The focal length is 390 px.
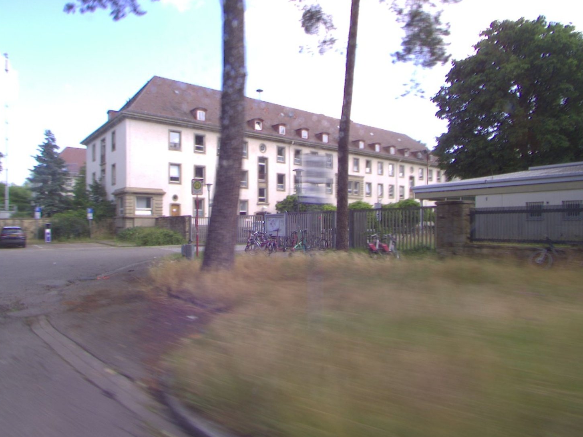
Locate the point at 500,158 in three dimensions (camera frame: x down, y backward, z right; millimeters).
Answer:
(-4583, -33013, 16525)

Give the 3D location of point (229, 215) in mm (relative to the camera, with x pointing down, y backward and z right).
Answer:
(-74, -9564, -1547)

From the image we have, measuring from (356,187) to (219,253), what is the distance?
5511 cm

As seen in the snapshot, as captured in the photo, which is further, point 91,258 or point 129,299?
point 91,258

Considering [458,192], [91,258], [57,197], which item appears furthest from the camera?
[57,197]

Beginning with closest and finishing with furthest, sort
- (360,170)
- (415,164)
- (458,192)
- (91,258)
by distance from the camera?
(91,258), (458,192), (360,170), (415,164)

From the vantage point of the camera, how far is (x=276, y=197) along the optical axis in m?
50.7

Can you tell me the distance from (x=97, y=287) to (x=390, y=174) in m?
61.3

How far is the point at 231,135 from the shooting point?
31.8ft

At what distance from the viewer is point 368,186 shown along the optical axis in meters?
63.7

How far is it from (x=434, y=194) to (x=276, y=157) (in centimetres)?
2753

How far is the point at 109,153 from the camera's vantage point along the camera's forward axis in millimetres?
42776

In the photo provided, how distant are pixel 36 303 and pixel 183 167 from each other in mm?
35437

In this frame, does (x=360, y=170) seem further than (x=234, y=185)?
Yes

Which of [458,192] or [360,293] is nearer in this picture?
[360,293]

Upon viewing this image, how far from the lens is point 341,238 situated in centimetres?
1835

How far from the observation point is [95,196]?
41.9 meters

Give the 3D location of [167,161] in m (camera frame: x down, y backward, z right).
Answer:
(-5.84, -41.04, -13.22)

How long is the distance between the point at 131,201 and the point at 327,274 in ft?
110

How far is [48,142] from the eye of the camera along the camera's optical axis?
38.9 meters

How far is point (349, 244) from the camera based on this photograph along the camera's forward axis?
20835mm

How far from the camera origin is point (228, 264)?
9310 millimetres

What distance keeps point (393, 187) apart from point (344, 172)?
51.5 m
